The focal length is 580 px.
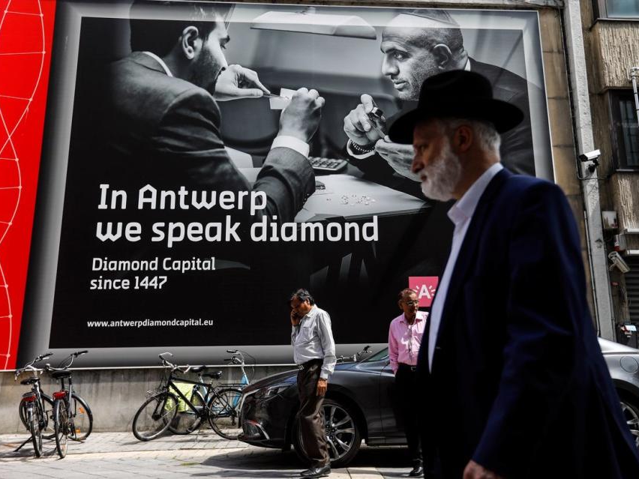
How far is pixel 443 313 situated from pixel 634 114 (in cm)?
1246

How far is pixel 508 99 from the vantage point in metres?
12.2

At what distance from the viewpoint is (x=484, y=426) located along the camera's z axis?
1470mm

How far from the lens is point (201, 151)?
37.1ft

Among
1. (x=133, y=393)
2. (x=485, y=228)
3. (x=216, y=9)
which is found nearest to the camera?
(x=485, y=228)

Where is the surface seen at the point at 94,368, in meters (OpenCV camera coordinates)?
(-3.92, 2.24, 10.13)

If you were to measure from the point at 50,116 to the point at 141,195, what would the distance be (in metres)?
2.37

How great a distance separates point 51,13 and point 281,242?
21.6 ft

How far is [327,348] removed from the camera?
20.0 ft

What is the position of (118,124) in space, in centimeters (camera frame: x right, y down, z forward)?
(-392, -223, 1132)

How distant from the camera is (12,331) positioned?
1018cm

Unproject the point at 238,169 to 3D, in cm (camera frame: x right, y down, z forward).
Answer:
(-156, -135, 1123)

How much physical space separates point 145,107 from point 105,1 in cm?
252

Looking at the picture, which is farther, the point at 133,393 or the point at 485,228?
the point at 133,393

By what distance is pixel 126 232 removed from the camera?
10838 mm

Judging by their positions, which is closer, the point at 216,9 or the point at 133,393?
the point at 133,393

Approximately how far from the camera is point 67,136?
36.7ft

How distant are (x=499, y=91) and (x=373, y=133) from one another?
2.90 m

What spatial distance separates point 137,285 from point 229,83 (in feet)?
14.3

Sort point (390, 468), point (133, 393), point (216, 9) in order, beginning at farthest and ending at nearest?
point (216, 9)
point (133, 393)
point (390, 468)

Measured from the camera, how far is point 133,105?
11.4m

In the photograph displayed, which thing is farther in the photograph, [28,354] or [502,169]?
[28,354]

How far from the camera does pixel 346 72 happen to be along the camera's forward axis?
38.8ft
